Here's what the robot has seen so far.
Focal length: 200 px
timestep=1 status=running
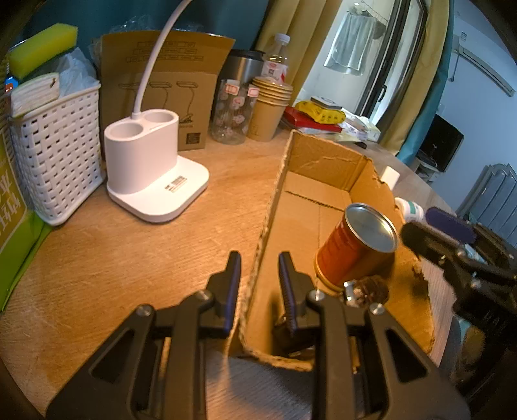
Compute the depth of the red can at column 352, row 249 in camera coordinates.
13.2 centimeters
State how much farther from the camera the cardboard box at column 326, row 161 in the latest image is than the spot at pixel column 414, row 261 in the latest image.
15.5 centimeters
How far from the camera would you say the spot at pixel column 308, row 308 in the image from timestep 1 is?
7.5 centimeters
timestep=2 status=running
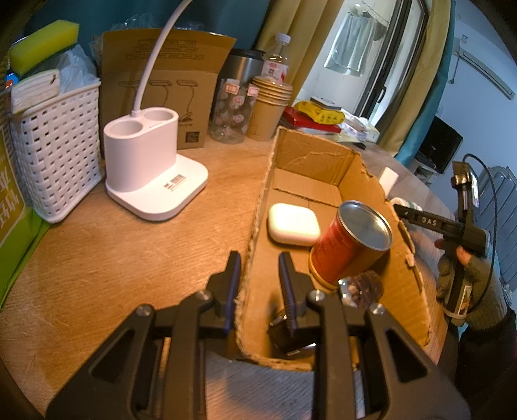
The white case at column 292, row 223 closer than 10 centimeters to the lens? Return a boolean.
false
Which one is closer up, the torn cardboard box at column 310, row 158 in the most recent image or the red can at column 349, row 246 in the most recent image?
the red can
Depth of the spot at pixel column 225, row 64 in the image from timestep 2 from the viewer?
28.7 centimeters
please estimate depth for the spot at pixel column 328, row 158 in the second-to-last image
26.4 centimeters
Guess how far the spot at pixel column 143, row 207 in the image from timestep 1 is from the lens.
16.1 centimeters
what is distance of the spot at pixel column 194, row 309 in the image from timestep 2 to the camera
6.9 centimeters
